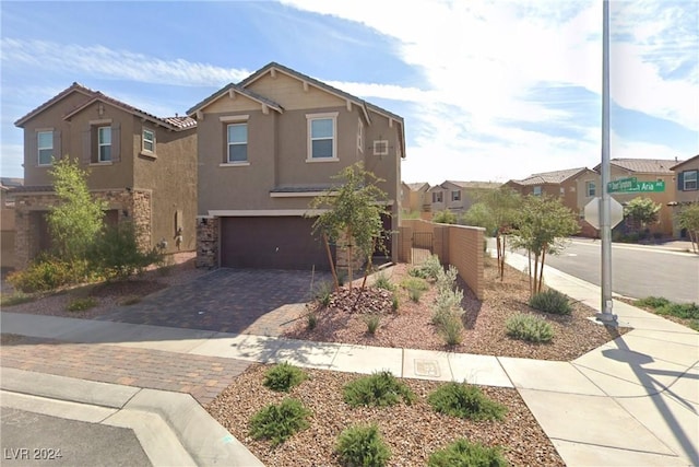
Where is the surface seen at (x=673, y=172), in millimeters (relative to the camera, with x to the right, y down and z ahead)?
(35904, -6781, 37094)

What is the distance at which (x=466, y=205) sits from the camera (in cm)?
4850

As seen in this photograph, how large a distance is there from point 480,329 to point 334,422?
13.1 feet

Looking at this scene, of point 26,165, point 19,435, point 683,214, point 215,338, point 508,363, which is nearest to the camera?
point 19,435

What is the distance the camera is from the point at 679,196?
1242 inches

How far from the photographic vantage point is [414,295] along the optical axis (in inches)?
332

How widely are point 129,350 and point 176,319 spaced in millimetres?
1602

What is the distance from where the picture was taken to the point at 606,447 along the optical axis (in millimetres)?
3248

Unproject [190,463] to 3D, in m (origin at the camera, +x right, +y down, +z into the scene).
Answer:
(-1.53, 2.21, 3.22)

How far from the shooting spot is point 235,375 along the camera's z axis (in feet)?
15.8

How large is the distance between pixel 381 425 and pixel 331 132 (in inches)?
415

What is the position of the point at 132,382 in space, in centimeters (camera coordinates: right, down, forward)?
(-303, 208, 468)

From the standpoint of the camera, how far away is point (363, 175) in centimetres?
897

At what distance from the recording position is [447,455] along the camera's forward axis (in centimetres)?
301

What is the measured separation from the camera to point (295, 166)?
12.6m

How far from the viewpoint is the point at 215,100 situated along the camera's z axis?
41.8 ft

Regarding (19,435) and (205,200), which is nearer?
(19,435)

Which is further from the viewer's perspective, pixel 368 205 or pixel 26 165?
pixel 26 165

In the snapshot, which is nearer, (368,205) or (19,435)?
(19,435)

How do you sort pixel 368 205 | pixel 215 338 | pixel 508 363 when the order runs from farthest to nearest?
pixel 368 205, pixel 215 338, pixel 508 363

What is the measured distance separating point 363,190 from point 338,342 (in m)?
3.64

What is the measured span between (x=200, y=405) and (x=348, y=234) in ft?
15.7

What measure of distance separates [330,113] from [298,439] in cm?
1098
